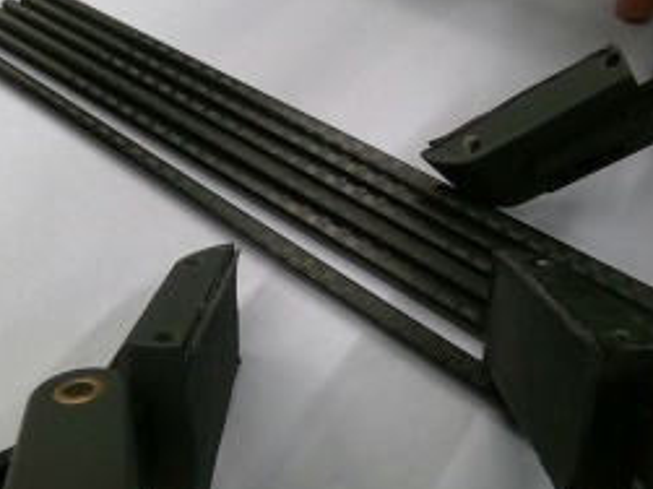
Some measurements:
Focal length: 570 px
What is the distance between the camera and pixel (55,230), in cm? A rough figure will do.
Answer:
roughly 12 cm
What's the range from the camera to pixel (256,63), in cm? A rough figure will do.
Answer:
roughly 15 cm
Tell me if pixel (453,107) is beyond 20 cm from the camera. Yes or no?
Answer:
no
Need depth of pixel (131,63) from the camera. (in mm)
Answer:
roughly 141 mm
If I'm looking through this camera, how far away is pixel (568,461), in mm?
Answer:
roughly 69 mm
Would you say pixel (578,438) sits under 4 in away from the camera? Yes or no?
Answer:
yes
